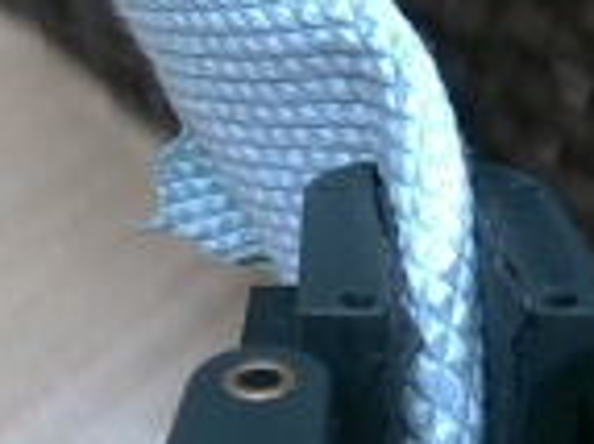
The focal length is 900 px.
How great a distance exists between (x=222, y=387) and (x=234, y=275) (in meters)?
0.124

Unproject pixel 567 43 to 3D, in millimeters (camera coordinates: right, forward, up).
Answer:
(37, 119, 24)

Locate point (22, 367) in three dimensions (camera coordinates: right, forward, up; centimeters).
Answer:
(-5.5, 18.5, -2.9)

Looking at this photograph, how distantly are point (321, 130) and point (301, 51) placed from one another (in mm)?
12

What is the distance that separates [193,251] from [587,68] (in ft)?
0.339

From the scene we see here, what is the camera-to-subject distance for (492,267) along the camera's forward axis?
87mm

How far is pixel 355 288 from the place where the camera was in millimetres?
80

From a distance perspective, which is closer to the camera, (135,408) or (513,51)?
(513,51)

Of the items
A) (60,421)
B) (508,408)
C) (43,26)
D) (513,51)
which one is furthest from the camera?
(43,26)

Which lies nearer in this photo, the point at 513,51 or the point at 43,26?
the point at 513,51

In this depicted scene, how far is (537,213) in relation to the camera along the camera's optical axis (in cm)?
9.1

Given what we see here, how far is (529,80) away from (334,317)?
67 mm

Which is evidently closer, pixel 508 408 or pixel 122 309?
pixel 508 408

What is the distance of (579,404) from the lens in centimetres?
7.7

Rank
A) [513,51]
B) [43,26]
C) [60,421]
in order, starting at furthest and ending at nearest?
[43,26] > [60,421] > [513,51]

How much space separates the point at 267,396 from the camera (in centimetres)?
7.0

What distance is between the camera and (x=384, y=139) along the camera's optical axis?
0.341ft

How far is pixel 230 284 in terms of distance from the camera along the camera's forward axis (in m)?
0.194

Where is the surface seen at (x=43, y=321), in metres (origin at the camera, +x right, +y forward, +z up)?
(-0.052, 0.190, -0.021)

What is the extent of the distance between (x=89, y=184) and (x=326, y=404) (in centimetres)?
14.8

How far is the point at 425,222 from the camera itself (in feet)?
0.300

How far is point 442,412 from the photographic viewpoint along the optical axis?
8.4cm
